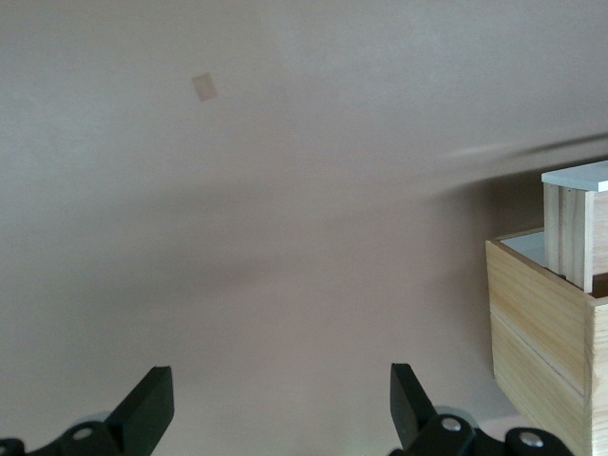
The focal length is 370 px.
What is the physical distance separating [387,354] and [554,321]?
0.822 feet

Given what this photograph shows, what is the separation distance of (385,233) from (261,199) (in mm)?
180

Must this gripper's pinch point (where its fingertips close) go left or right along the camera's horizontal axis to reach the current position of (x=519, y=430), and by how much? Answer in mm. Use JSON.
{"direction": "right", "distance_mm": 67}

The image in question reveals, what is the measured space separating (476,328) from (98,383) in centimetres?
60.5

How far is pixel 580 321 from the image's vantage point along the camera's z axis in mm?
368

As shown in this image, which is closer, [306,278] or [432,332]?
[306,278]

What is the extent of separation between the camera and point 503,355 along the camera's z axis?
22.00 inches

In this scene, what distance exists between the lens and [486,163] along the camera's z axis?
500 mm

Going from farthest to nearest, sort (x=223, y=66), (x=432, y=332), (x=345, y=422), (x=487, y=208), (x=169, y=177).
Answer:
1. (x=345, y=422)
2. (x=432, y=332)
3. (x=487, y=208)
4. (x=169, y=177)
5. (x=223, y=66)

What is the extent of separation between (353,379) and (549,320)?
0.30 meters

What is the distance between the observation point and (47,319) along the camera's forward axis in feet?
1.78

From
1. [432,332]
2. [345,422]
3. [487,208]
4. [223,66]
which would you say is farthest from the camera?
[345,422]

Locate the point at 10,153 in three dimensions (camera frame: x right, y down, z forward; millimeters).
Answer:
(-381, -101, 470)

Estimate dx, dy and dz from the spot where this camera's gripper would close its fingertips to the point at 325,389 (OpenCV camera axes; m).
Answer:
(0.041, 0.197, 0.438)

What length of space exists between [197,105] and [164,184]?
112 millimetres

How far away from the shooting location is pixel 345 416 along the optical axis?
0.62 metres

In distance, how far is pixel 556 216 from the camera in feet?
1.30

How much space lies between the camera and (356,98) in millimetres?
468

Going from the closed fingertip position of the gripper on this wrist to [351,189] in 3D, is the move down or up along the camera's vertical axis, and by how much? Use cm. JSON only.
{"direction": "up", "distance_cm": 12.0}

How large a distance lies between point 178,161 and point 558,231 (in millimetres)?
460

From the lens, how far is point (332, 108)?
471 mm

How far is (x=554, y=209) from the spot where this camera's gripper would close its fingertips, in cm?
37.4

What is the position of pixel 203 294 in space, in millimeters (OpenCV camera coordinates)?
(-152, 91, 541)

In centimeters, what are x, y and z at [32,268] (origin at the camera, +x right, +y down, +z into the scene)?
(-38.9, 5.2, 51.8)

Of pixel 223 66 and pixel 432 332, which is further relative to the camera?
pixel 432 332

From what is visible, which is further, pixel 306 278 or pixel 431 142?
pixel 306 278

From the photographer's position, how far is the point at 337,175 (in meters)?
0.50
